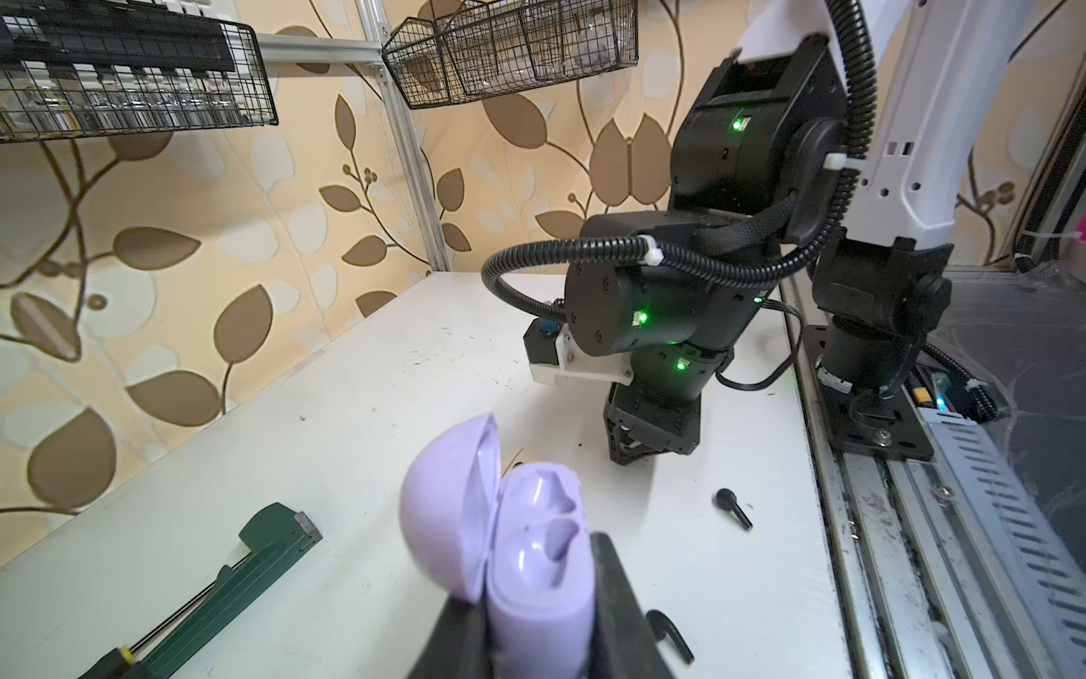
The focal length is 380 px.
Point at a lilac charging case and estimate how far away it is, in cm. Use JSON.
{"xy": [484, 529], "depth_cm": 7.5}
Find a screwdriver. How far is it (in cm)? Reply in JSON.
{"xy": [122, 656], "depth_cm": 26.2}
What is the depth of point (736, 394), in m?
0.406
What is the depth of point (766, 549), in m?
0.272
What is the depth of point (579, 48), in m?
0.500
